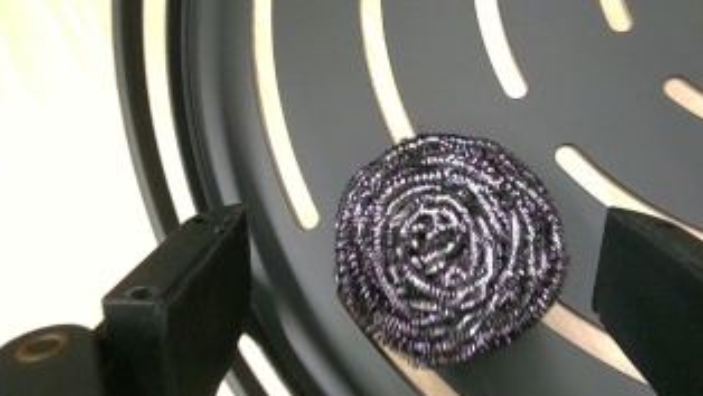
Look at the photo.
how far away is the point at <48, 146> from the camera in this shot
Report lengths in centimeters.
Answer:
18.7 cm
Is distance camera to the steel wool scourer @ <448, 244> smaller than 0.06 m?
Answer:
no
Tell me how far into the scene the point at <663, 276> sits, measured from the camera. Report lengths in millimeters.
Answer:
76 mm
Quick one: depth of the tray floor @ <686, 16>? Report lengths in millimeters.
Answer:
149 mm
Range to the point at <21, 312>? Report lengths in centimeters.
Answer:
17.6 cm
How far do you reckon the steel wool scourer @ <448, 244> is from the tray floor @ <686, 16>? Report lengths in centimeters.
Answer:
11.4 cm
